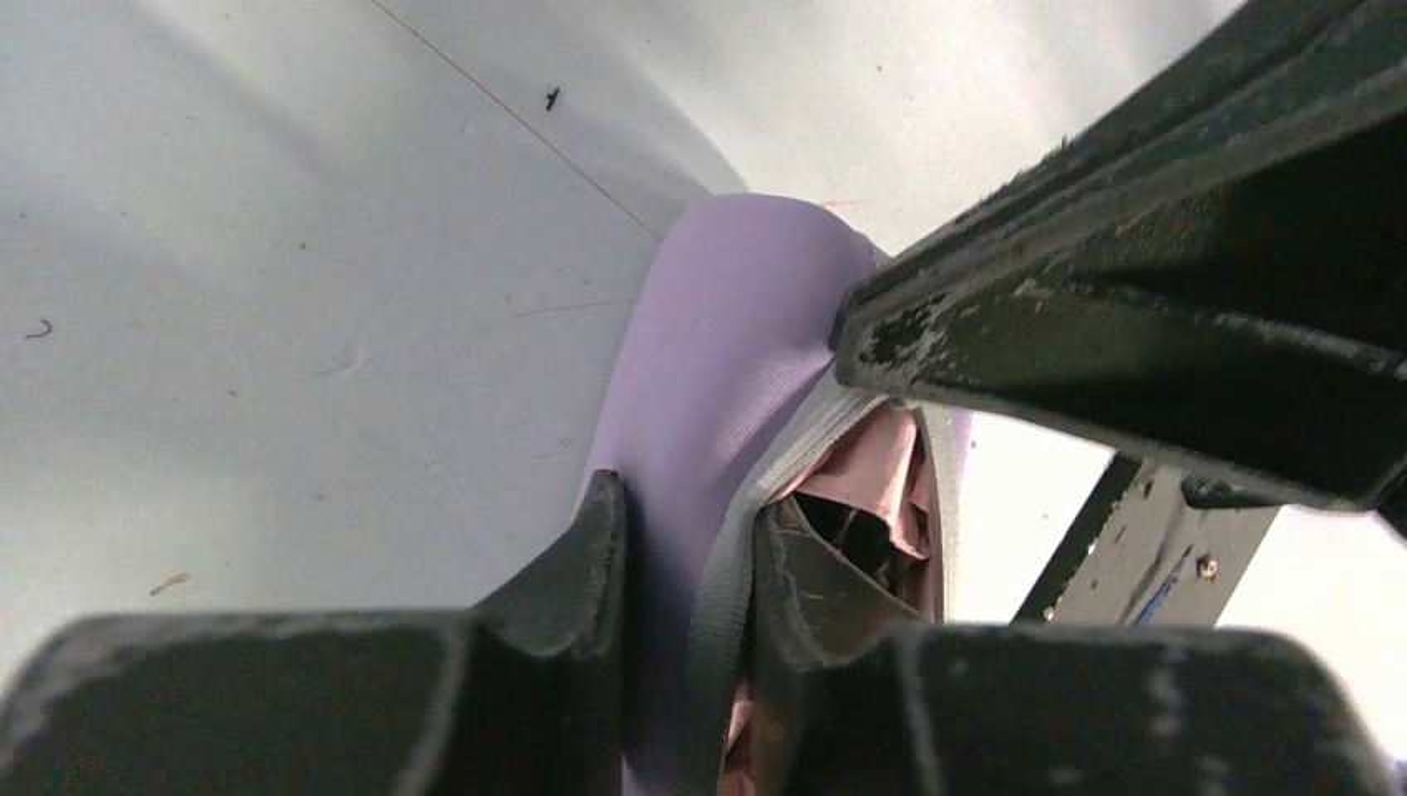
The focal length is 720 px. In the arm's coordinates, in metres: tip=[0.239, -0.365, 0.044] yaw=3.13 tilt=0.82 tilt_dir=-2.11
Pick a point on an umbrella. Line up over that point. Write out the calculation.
Umbrella: at (883, 478)
Where the gripper would land: (627, 446)
Error right in the picture ≈ 0.021 m
Error up in the picture ≈ 0.008 m, ignoring height (the point only appears below the landing spot because of the viewpoint)
Picture right, in the arm's axes = (cos(yaw), sin(yaw)) = (cos(3.13), sin(3.13)) = (-1.000, 0.012)
Picture up, in the arm's axes = (-sin(yaw), cos(yaw)) = (-0.012, -1.000)
Move = error right × picture right + error up × picture up = 0.021 × (-1.000, 0.012) + 0.008 × (-0.012, -1.000) = (-0.021, -0.008) m
Goal = tip + move = (0.239, -0.365) + (-0.021, -0.008) = (0.218, -0.373) m
Distance to move = √((-0.021)² + (-0.008)²) = 0.022 m
Lined up before the move (within 0.02 m)? 0.022 ≥ 0.02, so no
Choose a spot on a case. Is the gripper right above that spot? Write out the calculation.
Case: at (732, 317)
Where the gripper would land: (627, 446)
Error right in the picture ≈ 0.004 m
Error up in the picture ≈ 0.036 m
Picture right, in the arm's axes = (cos(yaw), sin(yaw)) = (cos(3.13), sin(3.13)) = (-1.000, 0.012)
Picture up, in the arm's axes = (-sin(yaw), cos(yaw)) = (-0.012, -1.000)
Move = error right × picture right + error up × picture up = 0.004 × (-1.000, 0.012) + 0.036 × (-0.012, -1.000) = (-0.004, -0.036) m
Goal = tip + move = (0.239, -0.365) + (-0.004, -0.036) = (0.235, -0.401) m
Distance to move = √((-0.004)² + (-0.036)²) = 0.036 m
Lined up (within 0.02 m)? 0.036 ≥ 0.02, so no
